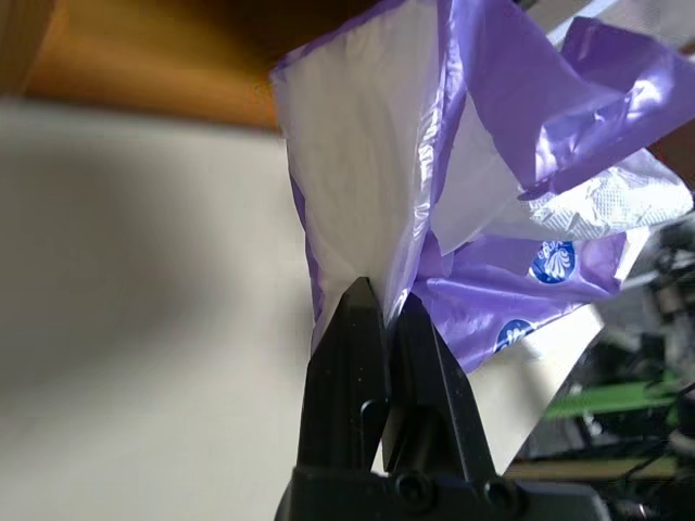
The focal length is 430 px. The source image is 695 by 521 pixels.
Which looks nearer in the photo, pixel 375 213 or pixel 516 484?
pixel 516 484

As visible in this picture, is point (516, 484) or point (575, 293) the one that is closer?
point (516, 484)

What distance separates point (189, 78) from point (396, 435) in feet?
0.628

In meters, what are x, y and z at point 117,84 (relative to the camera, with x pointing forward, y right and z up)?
(0.179, -0.097, 0.075)

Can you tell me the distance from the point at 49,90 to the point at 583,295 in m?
0.213

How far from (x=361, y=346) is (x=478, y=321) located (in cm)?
6.7

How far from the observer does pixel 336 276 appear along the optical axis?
0.368 feet

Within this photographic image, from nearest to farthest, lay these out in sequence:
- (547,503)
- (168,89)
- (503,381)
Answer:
(547,503) → (168,89) → (503,381)

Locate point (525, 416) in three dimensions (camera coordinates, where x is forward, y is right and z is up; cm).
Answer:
(37.0, 15.5, -13.5)

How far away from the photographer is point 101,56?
0.165 metres

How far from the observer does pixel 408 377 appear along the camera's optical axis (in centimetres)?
7.2

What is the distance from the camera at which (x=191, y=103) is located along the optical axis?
0.210m

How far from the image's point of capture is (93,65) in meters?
0.165

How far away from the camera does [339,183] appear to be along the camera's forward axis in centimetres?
10.6

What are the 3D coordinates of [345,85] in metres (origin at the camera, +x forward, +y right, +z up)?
(0.100, 0.000, 0.041)

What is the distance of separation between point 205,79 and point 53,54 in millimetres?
68

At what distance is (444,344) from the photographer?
0.078 m

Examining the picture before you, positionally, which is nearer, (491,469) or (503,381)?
(491,469)

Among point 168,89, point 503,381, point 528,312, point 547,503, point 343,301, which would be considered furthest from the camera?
point 503,381

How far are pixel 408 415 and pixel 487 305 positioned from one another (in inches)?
2.69

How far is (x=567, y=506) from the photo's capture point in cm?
5.6

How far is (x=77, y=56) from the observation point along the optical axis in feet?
0.519
